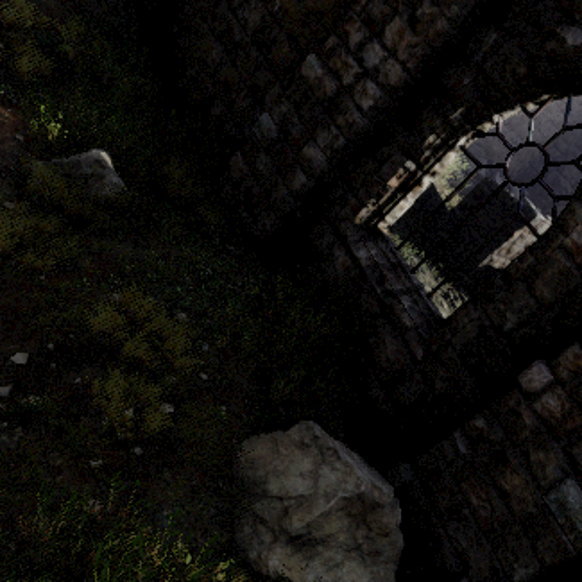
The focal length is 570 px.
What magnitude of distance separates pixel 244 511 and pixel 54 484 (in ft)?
4.53

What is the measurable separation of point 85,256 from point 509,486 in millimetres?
4453

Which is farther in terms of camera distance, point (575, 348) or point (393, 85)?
point (393, 85)

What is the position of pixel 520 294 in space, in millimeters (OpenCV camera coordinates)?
(2160, 31, 5166)

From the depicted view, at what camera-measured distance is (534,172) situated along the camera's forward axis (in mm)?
19286

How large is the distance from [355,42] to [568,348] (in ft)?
13.9

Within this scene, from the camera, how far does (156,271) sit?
609 cm

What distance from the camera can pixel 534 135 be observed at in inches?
704

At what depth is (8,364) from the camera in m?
4.51

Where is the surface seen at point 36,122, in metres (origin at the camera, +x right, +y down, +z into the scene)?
(-2.82, -1.90, 6.74)

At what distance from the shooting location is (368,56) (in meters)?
6.40

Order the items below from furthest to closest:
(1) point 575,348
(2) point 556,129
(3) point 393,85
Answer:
(2) point 556,129
(3) point 393,85
(1) point 575,348

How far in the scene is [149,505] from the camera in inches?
162

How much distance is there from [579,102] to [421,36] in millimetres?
14324

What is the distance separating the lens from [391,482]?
554 cm

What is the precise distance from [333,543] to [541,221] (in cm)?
770

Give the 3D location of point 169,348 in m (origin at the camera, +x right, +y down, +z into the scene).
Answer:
(-1.04, 0.50, 5.18)

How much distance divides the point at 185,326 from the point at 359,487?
2.05 meters

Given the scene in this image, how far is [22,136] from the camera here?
683 cm

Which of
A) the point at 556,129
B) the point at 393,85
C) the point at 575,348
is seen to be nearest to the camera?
the point at 575,348

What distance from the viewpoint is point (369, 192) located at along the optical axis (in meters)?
6.63
